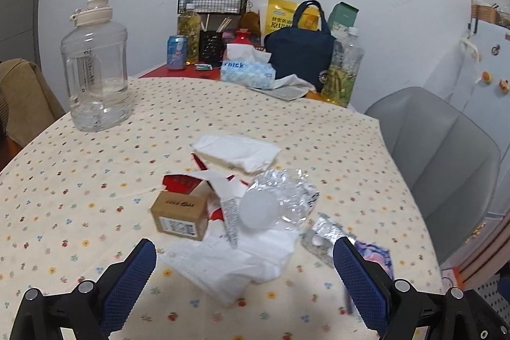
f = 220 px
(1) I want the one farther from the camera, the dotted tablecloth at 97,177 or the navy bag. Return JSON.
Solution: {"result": "navy bag"}
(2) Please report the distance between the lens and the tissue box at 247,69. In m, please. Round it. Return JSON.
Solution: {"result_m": 0.52}
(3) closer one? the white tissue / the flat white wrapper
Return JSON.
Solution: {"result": "flat white wrapper"}
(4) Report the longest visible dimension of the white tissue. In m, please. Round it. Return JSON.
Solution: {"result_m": 0.11}
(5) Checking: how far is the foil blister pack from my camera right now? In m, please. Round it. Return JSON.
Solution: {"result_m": 0.18}
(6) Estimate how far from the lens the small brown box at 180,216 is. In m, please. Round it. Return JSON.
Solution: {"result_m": 0.18}
